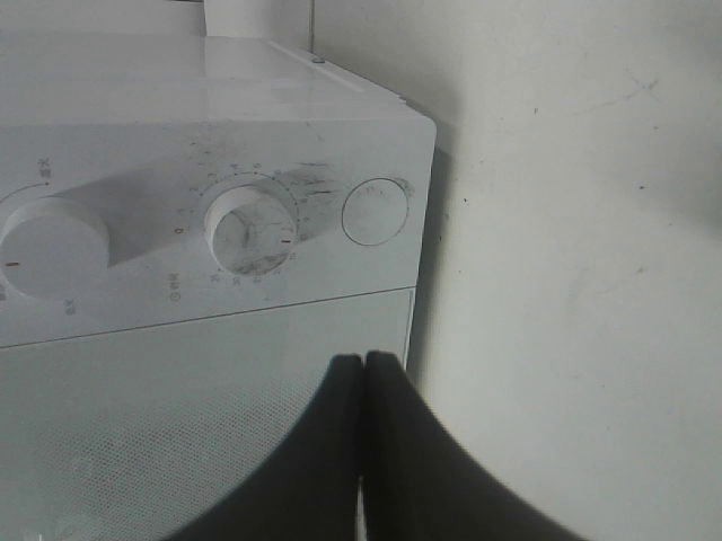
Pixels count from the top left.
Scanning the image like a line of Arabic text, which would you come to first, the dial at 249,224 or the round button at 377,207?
the round button

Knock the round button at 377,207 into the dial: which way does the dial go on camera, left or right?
left

